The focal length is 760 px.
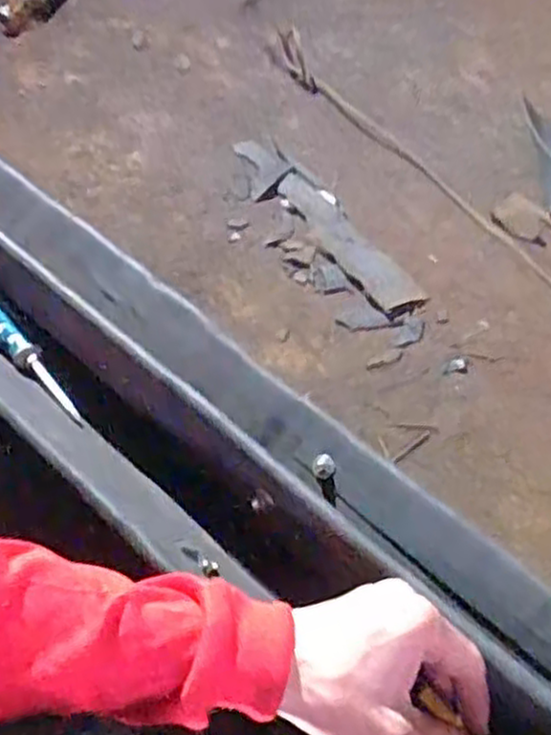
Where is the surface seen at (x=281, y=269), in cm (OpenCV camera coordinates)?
(0.9, -12.8, 102.8)

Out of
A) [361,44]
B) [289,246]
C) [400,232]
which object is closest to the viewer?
[289,246]

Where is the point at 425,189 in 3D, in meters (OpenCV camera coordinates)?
(0.225, -0.263, 1.173)

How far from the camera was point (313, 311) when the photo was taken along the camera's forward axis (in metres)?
0.99

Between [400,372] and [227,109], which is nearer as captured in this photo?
[400,372]

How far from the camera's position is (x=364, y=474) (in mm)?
524

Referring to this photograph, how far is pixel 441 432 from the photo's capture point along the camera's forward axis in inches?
34.34

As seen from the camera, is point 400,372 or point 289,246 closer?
point 400,372

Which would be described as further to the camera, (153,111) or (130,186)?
(153,111)

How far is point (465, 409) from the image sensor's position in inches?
35.09

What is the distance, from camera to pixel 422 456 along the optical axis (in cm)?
85.6

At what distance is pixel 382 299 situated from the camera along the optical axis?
974 mm

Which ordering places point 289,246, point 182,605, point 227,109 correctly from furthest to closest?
point 227,109, point 289,246, point 182,605

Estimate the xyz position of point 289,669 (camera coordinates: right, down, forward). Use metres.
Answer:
(0.007, 0.141, 0.345)

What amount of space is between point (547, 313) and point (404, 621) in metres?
0.72

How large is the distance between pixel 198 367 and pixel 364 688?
296 millimetres

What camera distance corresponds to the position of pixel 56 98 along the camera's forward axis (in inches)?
49.85

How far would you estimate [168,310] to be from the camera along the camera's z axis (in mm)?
604

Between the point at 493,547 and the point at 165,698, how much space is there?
0.24 meters

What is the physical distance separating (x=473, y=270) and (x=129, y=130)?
608 millimetres

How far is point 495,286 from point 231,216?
36.9cm

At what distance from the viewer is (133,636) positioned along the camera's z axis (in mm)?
330

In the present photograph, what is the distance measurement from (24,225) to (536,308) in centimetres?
64.2
